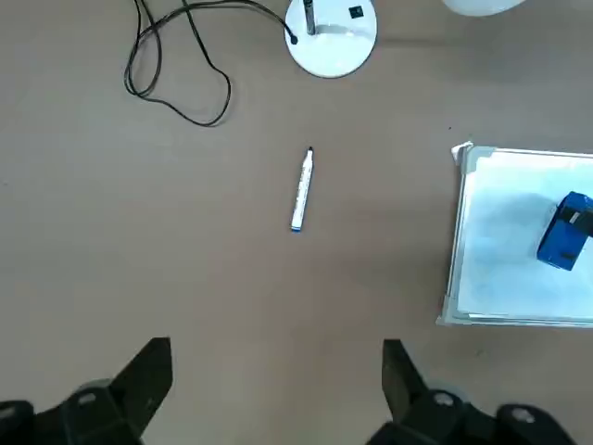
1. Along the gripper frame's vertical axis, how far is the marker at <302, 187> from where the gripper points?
6.0 cm up
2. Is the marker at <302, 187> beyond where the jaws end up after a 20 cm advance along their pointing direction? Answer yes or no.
yes
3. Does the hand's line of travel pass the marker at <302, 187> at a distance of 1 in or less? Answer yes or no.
no
